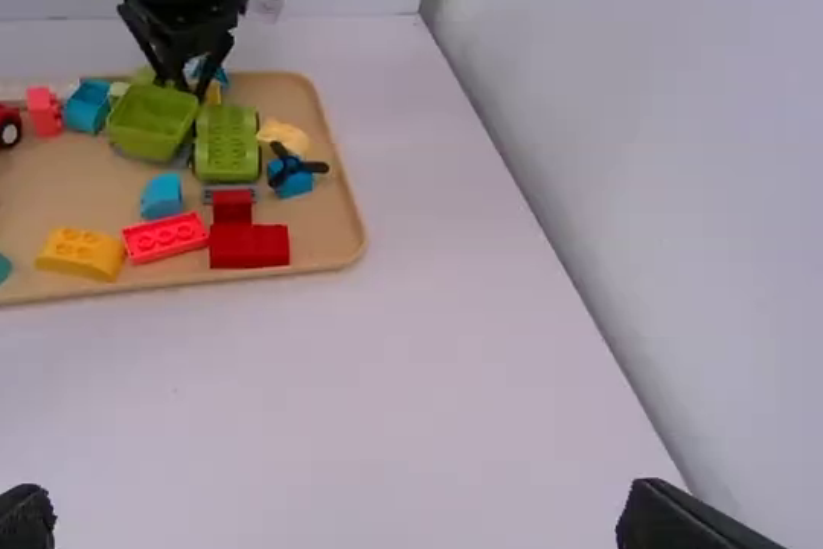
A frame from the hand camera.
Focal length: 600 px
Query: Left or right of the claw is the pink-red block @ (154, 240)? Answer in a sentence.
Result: Compared with the jaws, the pink-red block @ (154, 240) is off to the left.
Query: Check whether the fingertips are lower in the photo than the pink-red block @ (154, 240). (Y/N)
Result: Y.
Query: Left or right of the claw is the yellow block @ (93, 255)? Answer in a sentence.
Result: Compared with the jaws, the yellow block @ (93, 255) is off to the left.
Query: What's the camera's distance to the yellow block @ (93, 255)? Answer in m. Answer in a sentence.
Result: Relative to the camera, the yellow block @ (93, 255) sits at a depth of 0.454 m.
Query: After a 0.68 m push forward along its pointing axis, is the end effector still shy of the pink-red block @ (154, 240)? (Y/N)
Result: N.
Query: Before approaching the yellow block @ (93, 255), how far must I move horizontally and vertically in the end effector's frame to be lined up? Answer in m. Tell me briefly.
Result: Move 0.188 m left and 0.097 m down.
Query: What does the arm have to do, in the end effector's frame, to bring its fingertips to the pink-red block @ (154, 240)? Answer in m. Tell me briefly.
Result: Go 0.149 m left, 0.096 m down and 0.382 m forward.
